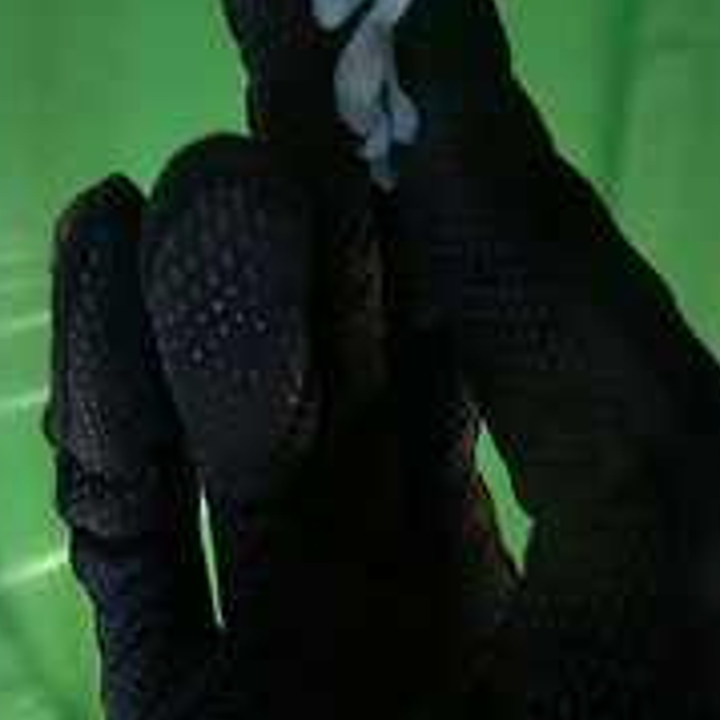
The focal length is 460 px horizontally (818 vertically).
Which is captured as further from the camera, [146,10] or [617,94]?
[617,94]

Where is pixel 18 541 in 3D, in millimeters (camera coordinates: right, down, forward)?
(-527, 157, 667)

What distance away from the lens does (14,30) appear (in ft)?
1.93

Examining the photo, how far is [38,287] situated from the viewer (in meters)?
0.64

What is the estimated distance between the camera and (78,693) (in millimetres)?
735

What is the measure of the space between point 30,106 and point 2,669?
491mm

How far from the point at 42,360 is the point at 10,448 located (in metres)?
0.09

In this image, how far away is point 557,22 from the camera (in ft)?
2.72

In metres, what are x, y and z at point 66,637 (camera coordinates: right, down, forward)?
(-0.482, 0.256, 0.715)

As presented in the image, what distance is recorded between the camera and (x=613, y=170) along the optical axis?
0.92m

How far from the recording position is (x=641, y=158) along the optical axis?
920mm

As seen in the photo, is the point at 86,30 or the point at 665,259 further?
the point at 665,259

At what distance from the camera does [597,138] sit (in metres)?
0.91

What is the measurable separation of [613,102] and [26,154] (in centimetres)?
101.1

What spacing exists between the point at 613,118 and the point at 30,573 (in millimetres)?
1131

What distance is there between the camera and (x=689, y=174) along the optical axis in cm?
94.9

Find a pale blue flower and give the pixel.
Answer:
(364,78)
